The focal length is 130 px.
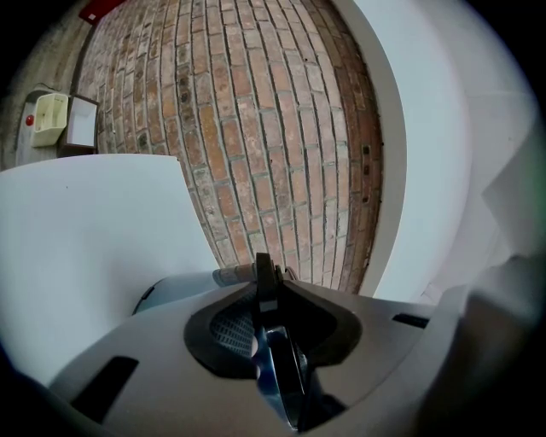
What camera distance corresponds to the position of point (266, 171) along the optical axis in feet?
1.239

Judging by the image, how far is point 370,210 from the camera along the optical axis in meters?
0.482

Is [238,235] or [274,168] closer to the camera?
[274,168]

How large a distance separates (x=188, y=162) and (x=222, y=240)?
277 millimetres

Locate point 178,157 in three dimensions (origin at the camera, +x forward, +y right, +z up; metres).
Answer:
(0.323, -0.279, 0.183)

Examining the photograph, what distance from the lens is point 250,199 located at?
40.0cm

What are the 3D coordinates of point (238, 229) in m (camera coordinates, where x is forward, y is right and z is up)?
(0.428, -0.109, -0.040)

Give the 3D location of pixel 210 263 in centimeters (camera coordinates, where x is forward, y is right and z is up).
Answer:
(38.4, -19.6, -14.9)

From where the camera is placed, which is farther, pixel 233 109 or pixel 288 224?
pixel 288 224

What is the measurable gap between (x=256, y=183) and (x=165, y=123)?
354mm

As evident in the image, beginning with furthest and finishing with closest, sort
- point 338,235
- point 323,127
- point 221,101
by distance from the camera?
point 338,235
point 323,127
point 221,101

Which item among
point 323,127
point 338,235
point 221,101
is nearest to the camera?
point 221,101

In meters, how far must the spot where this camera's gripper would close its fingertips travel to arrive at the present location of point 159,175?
0.304

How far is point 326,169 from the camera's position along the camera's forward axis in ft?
1.312

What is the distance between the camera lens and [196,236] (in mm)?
341

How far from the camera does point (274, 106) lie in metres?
0.313

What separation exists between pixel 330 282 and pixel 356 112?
0.780 metres

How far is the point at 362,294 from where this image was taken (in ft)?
2.010

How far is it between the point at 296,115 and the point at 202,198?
389 mm

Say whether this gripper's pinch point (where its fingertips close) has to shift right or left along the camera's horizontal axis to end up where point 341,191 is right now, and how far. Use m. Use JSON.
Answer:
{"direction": "right", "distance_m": 0.253}

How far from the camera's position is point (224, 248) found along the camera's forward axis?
0.446m

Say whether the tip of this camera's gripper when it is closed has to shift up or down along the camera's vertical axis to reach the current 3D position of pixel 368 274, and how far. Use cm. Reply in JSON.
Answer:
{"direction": "down", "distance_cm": 25.0}

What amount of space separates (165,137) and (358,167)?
26.26 inches

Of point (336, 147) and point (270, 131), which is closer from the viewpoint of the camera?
point (270, 131)

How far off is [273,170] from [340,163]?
24.1cm

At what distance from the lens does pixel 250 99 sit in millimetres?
298

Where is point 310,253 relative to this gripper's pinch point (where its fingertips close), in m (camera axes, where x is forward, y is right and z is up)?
(0.401, 0.155, -0.098)
